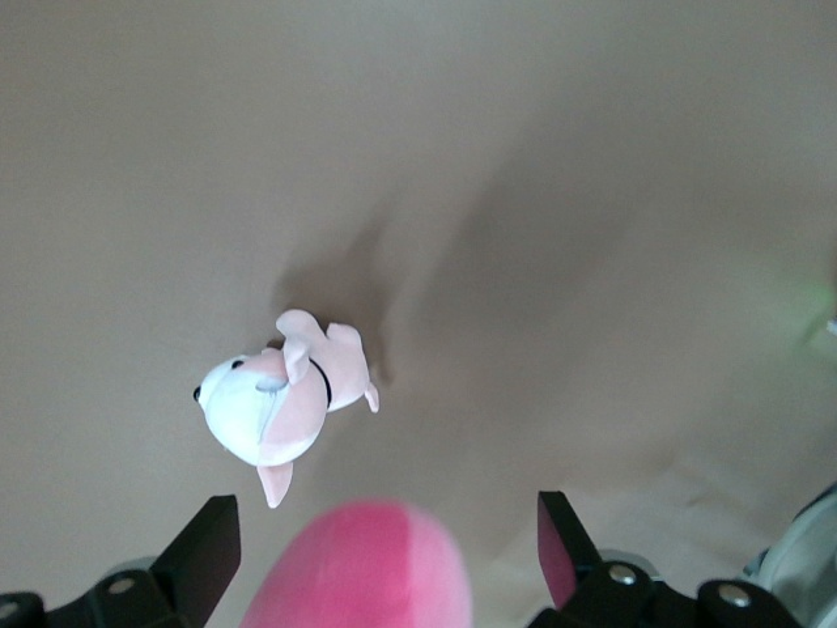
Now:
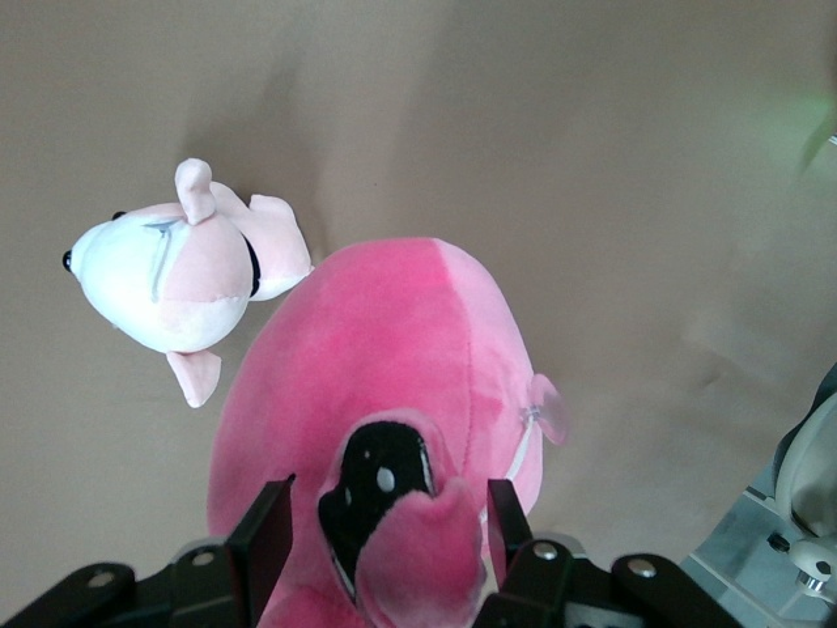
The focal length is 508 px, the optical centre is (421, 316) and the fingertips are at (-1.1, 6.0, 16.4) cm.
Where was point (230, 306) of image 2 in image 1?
[310, 439]
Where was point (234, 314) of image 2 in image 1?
[312, 440]
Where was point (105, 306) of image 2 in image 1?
[222, 438]
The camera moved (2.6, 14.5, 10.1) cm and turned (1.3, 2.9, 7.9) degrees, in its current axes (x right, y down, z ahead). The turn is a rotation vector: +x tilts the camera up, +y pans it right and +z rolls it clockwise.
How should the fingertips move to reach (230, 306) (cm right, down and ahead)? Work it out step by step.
In image 1: (310, 439)
Lens distortion: small
With the camera's turn undone = (310, 439) rotated by (-1.3, -2.9, -7.9) degrees = (301, 469)
Parallax in y = 469 - 306 = 163 px
Pixels from centre = 469 - 316 = 153 px
Depth = (focal length · move down - pixels from centre · move ahead) / parallax = (508 · 14.5 - 153 · 10.1) / 163 = (7366 - 1545.3) / 163 = 5820.7 / 163 = 35.7 cm
Right of the camera = (x - centre x) · depth / focal length = (230 - 421) · 35.7 / 508 = -13.4 cm
Down from the camera = (y - centre y) · depth / focal length = (306 - 316) · 35.7 / 508 = -0.7 cm
Offset = (right, down, depth) - fingertips = (-13.4, -0.7, 35.7) - (-1.1, 6.0, 16.4) = (-12.3, -6.7, 19.3) cm
If I closed now, would that point be between the fingertips? no
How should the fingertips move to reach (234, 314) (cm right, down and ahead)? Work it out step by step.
In image 1: (312, 440)
Lens distortion: small
With the camera's turn undone = (312, 440) rotated by (-1.3, -2.9, -7.9) degrees = (303, 470)
Parallax in y = 470 - 314 = 156 px
Pixels from centre = 470 - 316 = 154 px
Depth = (focal length · move down - pixels from centre · move ahead) / parallax = (508 · 14.5 - 154 · 10.1) / 156 = (7366 - 1555.4) / 156 = 5810.6 / 156 = 37.2 cm
Right of the camera = (x - centre x) · depth / focal length = (234 - 421) · 37.2 / 508 = -13.7 cm
Down from the camera = (y - centre y) · depth / focal length = (314 - 316) · 37.2 / 508 = -0.1 cm
Offset = (right, down, depth) - fingertips = (-13.7, -0.1, 37.2) - (-1.1, 6.0, 16.4) = (-12.6, -6.1, 20.8) cm
If I closed now, would that point be between the fingertips? no
